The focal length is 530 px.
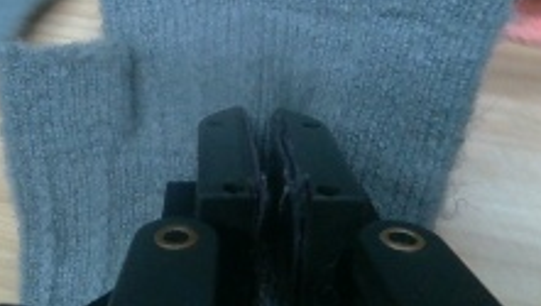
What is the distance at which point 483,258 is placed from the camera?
17.0cm

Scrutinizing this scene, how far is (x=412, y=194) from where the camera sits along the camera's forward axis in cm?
10.5

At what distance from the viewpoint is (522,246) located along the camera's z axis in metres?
0.172

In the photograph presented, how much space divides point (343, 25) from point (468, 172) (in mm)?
101

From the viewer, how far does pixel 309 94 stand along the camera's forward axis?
3.91 inches

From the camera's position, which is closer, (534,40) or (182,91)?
(182,91)

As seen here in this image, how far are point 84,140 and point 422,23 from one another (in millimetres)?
65

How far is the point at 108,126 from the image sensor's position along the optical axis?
9.6cm

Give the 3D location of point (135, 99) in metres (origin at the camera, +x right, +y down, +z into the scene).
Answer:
(-0.025, -0.010, 0.098)

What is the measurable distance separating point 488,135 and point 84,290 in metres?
0.143

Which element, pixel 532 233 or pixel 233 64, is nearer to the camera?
pixel 233 64

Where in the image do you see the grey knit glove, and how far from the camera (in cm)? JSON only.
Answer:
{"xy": [275, 47], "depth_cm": 9.9}

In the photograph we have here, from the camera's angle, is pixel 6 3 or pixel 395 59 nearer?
pixel 395 59

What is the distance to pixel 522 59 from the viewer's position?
0.199 metres

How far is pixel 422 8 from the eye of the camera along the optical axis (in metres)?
0.098

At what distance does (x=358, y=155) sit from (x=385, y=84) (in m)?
0.014

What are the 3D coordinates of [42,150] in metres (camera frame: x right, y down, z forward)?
(-0.043, 0.000, 0.095)

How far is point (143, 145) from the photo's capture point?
0.096 metres
